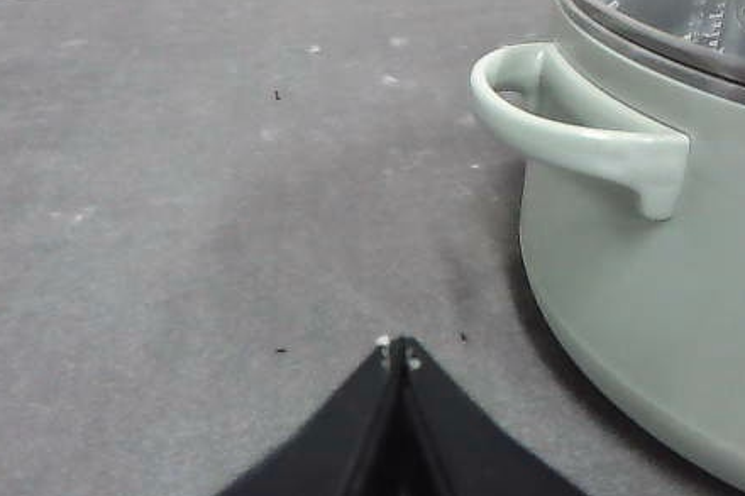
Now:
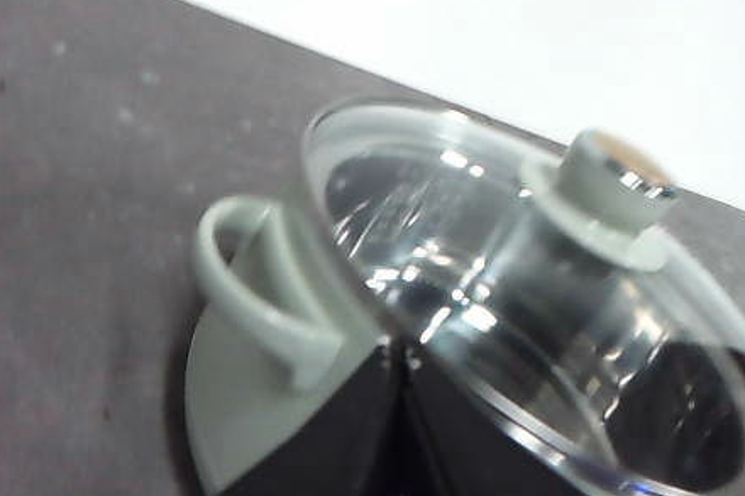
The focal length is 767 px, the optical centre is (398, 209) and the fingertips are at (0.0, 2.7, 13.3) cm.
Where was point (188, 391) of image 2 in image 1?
[535, 288]
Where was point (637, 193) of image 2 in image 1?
out of view
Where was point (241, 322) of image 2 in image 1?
[554, 153]
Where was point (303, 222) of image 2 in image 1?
[586, 35]
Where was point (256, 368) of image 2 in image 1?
[594, 216]
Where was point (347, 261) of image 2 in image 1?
[659, 40]
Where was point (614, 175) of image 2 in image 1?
out of view
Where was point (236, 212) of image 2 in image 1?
[507, 61]
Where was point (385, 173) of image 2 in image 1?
out of view
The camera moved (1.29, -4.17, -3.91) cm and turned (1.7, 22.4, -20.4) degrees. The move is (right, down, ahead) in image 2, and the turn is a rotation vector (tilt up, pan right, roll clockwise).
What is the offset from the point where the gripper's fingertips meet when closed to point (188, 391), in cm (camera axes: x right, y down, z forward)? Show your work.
Same point in image 1: (535, 288)
Lens distortion: small
Without the rotation = (535, 288) rotated by (-1.7, -22.4, 20.4) degrees = (196, 302)
Disparity in y = 302 - 391 = -89 px
Pixels from centre = 302 - 209 = 93 px
Depth = (focal length * move down - pixels from centre * move ahead) / disparity = (767 * (-4.17) - 93 * (-3.91)) / (-89) = (-3198.39 - (-363.63)) / (-89) = -2834.76 / (-89) = 31.9 cm
Right of the camera = (x - centre x) * depth / focal length = (188 - 398) * 31.9 / 767 = -8.7 cm
Down from the camera = (y - centre y) * depth / focal length = (391 - 209) * 31.9 / 767 = 7.6 cm
From the fingertips = (right, down, depth) - fingertips = (-8.7, 7.6, 31.9) - (0.0, 2.7, 13.3) = (-8.7, 4.9, 18.6) cm
Between the fingers? no
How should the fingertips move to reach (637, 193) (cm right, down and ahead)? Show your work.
Same point in image 1: out of view, so can't triangulate
Depth by eye ≈ 28.8 cm
Right of the camera = (x - centre x) * depth / focal length = (637 - 398) * 28.8 / 767 = 9.0 cm
Down from the camera = (y - centre y) * depth / focal length = (193 - 209) * 28.8 / 767 = -0.6 cm
From the fingertips = (right, down, depth) - fingertips = (9.0, -0.6, 28.8) - (0.0, 2.7, 13.3) = (9.0, -3.3, 15.5) cm
Between the fingers? no
